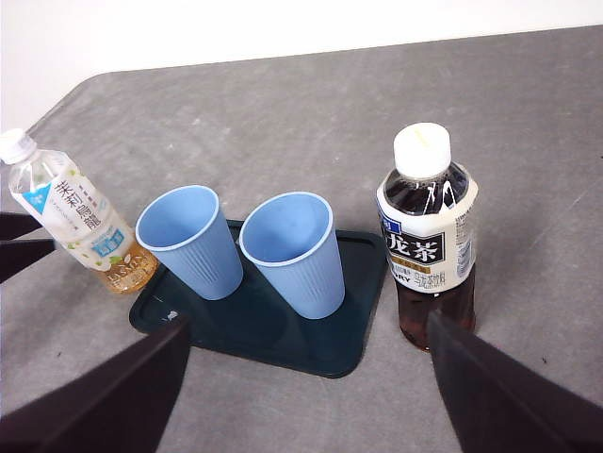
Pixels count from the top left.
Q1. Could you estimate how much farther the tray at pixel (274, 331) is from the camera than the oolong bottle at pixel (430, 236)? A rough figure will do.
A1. ~6 inches

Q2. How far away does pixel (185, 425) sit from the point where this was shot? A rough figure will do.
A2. ~15 inches

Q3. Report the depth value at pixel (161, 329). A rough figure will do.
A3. ~4 inches

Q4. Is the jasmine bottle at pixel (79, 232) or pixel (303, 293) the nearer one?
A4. Pixel (303, 293)

